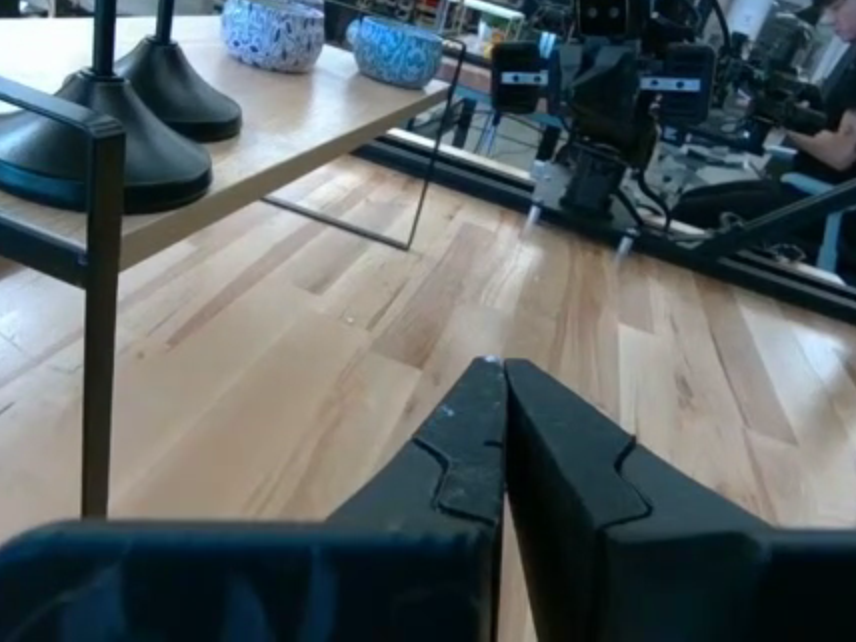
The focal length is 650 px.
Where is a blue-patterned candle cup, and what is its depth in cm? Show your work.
Position in the image: (273, 31)
Edges: (222, 22), (323, 46)
Span in the image = √((323 − 222)² + (46 − 22)²) = 104 px
Actual span ≈ 6.2 cm
Depth = focal length × actual span / span in the image = 650 × 6.2 / 104 = 38.8 cm
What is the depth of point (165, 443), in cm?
31.5
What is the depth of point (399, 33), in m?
0.438
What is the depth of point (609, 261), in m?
0.696
